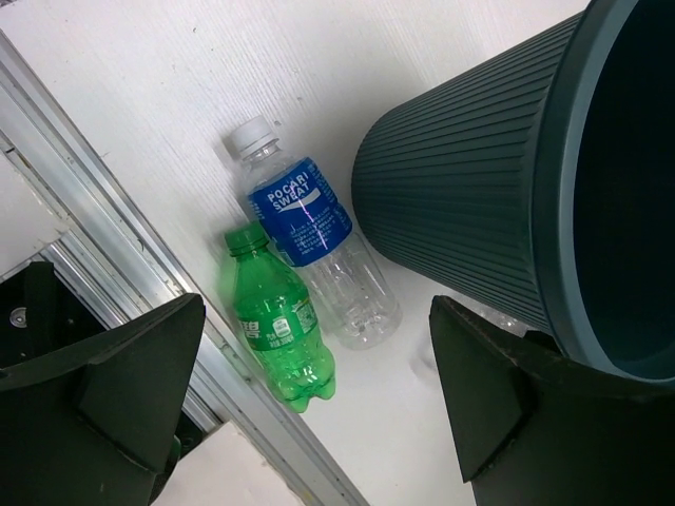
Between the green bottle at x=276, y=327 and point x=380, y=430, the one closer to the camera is the green bottle at x=276, y=327.
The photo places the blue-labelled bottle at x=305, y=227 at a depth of 31.4 centimeters.
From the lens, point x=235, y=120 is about 34.0 centimeters away.
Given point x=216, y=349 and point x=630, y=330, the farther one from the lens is point x=216, y=349.
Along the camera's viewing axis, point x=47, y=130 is 29.7 centimeters out.
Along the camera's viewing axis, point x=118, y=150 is 31.3 centimeters out.
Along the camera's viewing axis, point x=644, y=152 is 30.2 centimeters out.
